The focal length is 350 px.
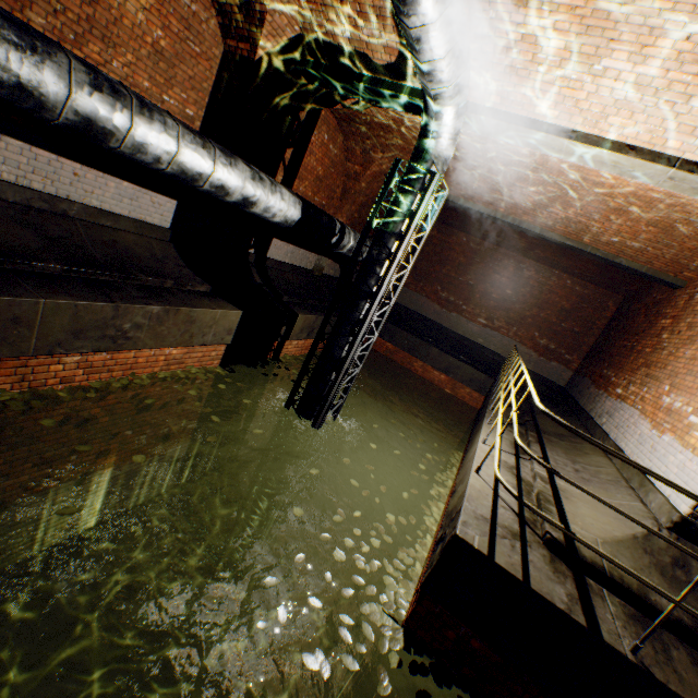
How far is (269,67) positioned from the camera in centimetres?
616

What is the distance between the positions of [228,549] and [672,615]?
24.3 feet

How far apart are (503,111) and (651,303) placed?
7.74 m

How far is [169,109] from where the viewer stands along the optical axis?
5.94m

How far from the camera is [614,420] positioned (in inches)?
295

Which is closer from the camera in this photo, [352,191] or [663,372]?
[663,372]

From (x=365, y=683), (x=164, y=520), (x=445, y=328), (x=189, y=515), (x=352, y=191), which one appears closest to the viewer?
(x=365, y=683)

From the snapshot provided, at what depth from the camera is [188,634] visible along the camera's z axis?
598 centimetres

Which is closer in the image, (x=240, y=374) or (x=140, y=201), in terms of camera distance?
(x=140, y=201)

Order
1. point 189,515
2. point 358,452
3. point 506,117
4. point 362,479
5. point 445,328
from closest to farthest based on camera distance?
point 506,117 → point 189,515 → point 362,479 → point 358,452 → point 445,328

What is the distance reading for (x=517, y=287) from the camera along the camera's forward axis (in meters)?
13.8

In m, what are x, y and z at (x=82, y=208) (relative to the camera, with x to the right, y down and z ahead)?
(-4.22, -2.22, 5.52)

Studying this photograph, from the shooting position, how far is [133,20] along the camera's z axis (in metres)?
4.99

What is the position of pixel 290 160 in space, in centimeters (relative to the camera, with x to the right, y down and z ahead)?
(-147, -474, 879)

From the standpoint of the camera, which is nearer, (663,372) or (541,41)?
(541,41)

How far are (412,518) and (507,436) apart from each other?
2671 mm

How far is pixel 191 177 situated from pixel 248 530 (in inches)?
251

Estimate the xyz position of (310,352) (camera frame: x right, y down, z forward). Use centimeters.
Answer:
(-67, 7, 608)

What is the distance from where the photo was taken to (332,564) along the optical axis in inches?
327

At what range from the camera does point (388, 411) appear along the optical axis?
1395 cm

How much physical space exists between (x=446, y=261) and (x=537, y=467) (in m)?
11.1

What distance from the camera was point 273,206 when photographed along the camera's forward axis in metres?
5.28

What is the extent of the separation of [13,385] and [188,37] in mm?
5834
